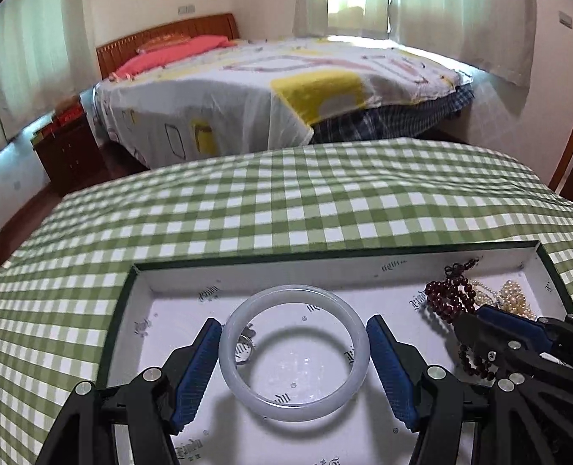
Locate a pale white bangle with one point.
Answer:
[248, 389]

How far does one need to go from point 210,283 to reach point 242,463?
116mm

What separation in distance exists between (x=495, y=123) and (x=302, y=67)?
138.1 cm

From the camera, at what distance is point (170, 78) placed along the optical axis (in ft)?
1.789

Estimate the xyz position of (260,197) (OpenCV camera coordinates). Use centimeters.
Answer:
(-2.6, -3.5, 25.5)

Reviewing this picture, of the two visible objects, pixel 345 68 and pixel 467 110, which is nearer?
pixel 345 68

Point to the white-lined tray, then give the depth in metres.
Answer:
[173,286], 0.168 metres

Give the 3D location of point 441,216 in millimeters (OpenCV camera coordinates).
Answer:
(145, -18, 212)

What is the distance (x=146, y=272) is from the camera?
6.30 inches

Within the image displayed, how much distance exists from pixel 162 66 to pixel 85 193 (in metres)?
1.433

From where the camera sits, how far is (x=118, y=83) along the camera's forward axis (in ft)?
3.785

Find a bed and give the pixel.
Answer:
(274,88)

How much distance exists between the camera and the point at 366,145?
0.353 metres

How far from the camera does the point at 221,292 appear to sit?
171 mm

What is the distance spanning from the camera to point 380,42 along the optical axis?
1233mm

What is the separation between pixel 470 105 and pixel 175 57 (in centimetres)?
192.1

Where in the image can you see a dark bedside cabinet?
(66, 151)

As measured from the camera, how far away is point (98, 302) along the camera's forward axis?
0.578 ft

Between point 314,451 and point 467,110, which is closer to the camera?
point 314,451

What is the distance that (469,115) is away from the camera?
1177 millimetres

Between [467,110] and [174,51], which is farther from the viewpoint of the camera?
[174,51]
